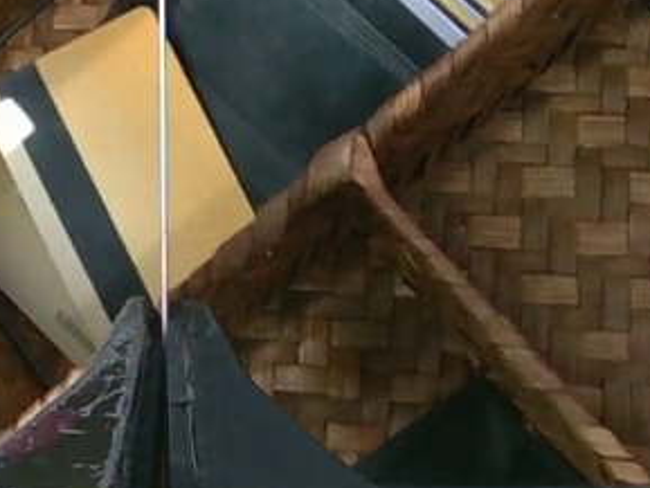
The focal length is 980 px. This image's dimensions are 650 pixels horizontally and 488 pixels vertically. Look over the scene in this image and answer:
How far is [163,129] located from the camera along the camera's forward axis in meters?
0.246

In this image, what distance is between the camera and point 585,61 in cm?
26.4

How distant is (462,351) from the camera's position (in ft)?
0.838

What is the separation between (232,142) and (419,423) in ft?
0.281

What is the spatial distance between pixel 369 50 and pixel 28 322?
11.4cm

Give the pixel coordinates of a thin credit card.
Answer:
[163,156]

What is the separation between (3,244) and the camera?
252 millimetres

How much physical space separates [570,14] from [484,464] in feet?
0.363

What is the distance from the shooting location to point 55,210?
248 mm

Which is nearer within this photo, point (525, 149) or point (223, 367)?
point (223, 367)

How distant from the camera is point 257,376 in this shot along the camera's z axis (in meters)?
0.259

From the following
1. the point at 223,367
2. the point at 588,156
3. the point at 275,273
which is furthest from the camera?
the point at 588,156

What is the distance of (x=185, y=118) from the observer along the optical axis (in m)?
0.249

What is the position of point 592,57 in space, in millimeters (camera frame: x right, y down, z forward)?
(69, -49, 264)

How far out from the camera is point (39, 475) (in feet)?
0.267

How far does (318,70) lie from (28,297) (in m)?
0.097

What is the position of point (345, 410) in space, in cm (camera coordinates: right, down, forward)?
(0.4, 4.3, 25.7)

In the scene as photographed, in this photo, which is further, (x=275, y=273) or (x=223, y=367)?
(x=275, y=273)
